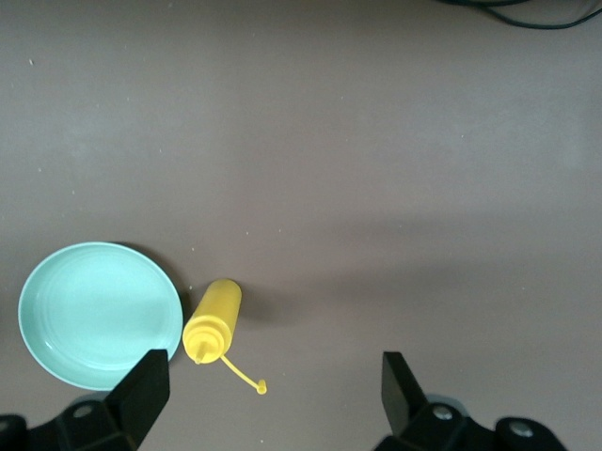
### How far into the scene is the point at column 501, row 171, counting from the camera?
50.1 centimetres

### What's the distance from my viewpoint to the point at column 63, row 202?
45.7 centimetres

### Measure the point at column 501, row 171 to the point at column 73, row 354, straight line.
63.1 centimetres

### am i right that the point at column 48, row 267 is further from camera than the point at column 372, row 398
Write 1 for yes and 0 for no.
0

### For the log: distance between the point at column 576, row 194 and the point at column 176, row 77?
56.8 centimetres

### distance camera the point at column 576, row 194
51.6 centimetres

